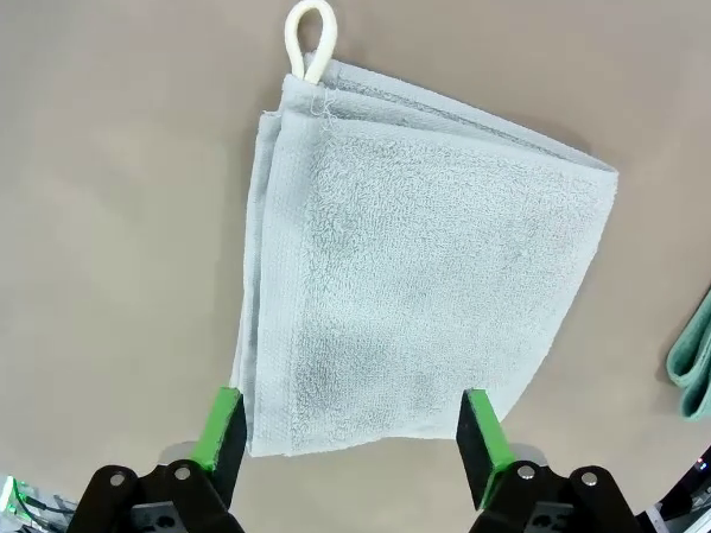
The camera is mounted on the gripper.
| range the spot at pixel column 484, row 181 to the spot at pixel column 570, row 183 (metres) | 0.046 |
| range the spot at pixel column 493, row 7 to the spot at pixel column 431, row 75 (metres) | 0.043 |
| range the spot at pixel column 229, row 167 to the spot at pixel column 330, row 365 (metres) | 0.113 |
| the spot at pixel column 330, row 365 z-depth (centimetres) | 22.4 |
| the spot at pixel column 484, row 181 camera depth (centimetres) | 18.5 |
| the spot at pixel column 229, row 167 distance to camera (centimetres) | 17.9 |
